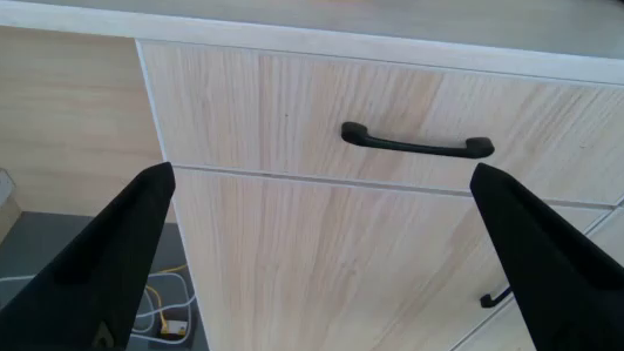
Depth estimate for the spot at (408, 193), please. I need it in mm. 371
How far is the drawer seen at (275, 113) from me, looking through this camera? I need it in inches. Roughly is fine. 12
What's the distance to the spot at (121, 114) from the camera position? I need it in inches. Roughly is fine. 37
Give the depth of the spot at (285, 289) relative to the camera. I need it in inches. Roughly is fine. 21
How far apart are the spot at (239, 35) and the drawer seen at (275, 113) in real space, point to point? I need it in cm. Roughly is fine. 7
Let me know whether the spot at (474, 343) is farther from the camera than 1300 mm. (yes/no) no
